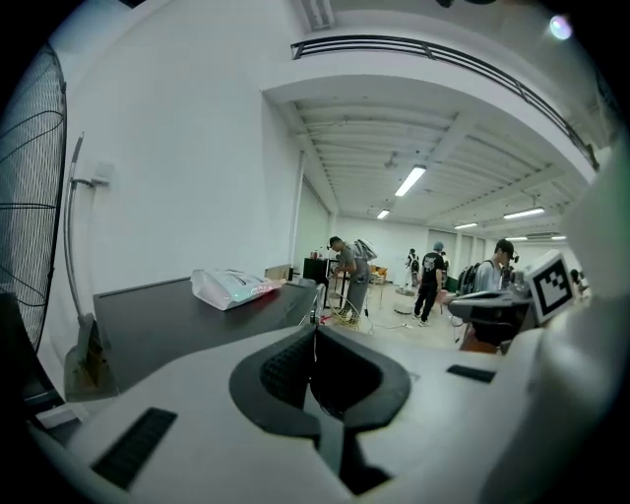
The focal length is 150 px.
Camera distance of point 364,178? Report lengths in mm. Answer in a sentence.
The depth of point 364,178 is 3142 mm.

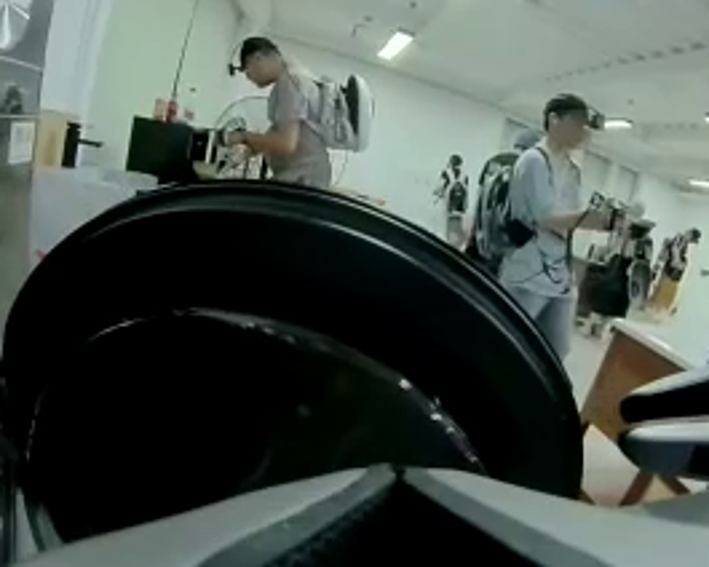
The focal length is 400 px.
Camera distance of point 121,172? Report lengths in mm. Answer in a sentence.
The depth of point 121,172 is 1646 mm.

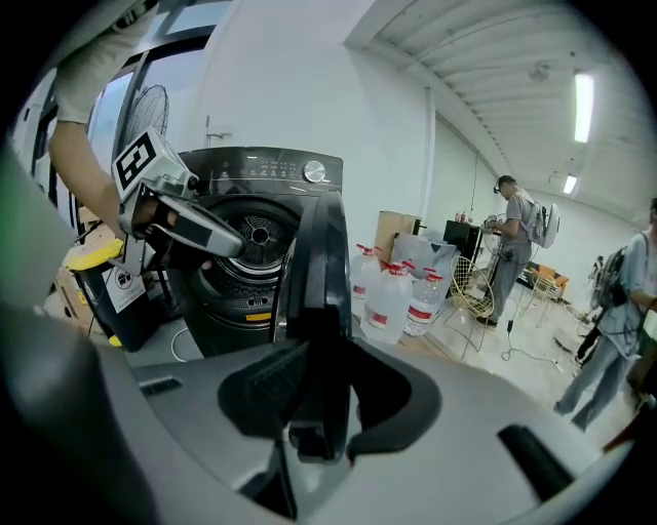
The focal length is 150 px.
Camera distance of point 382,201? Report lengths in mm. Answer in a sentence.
The depth of point 382,201 is 1426 mm.

